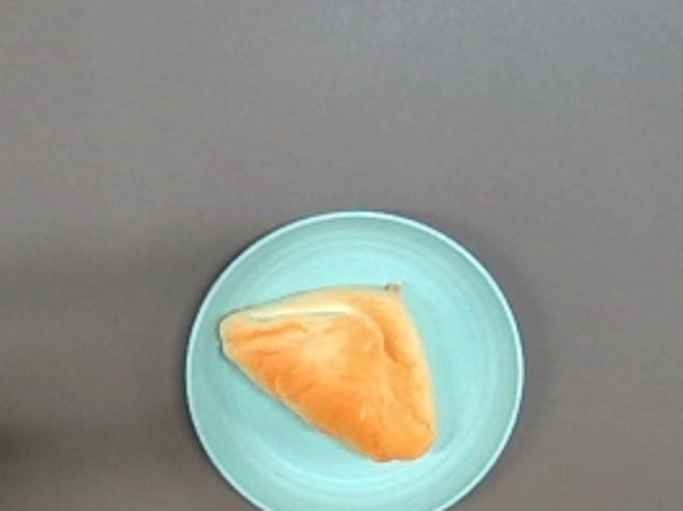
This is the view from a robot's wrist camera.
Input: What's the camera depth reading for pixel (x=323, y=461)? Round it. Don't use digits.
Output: Twenty-four inches.
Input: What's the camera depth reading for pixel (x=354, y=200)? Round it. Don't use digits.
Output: Twenty-three inches.
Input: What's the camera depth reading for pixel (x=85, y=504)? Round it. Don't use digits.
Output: Twenty-four inches.
